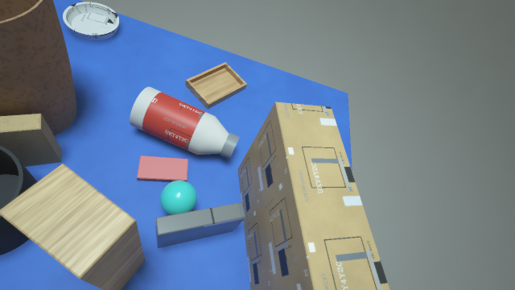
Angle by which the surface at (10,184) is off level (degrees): 0
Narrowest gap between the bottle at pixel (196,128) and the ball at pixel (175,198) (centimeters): 4
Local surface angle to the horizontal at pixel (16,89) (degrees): 87
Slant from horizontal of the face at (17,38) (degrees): 89
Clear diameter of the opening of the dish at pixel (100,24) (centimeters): 6
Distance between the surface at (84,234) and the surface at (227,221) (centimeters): 14
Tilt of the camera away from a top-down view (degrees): 35
